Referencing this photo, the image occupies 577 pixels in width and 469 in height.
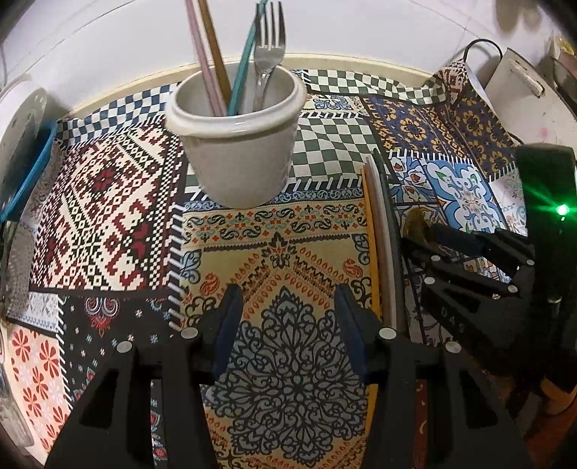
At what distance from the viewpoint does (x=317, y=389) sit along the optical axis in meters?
0.13

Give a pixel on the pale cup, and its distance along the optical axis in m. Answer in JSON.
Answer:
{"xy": [236, 140], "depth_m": 0.115}

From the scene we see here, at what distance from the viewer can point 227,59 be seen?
0.24 metres

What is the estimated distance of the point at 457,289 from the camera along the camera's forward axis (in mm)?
101

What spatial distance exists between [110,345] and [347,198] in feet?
0.80

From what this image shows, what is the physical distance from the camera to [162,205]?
0.605 ft

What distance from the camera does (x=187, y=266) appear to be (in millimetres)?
164

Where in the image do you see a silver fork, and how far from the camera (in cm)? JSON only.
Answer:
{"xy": [268, 46], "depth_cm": 12.4}

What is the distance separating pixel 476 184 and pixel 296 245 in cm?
26.6

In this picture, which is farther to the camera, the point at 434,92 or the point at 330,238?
the point at 434,92

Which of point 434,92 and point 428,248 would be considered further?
point 434,92

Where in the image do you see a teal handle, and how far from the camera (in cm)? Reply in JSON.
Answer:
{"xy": [243, 66], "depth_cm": 13.4}

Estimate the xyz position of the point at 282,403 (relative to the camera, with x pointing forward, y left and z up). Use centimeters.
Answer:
(12.7, 0.4, -11.7)

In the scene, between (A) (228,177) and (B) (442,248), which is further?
(B) (442,248)

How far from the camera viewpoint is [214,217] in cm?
18.3

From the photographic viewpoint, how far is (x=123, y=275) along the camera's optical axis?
0.15 meters

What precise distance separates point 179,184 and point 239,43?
0.21 metres

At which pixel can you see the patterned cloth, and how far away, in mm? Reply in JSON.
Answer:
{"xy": [113, 214], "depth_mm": 177}

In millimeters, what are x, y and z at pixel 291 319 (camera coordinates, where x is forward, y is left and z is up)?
(153, -2, -59)

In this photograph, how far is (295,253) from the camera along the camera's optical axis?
0.17 meters

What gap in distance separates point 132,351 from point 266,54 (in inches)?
7.47
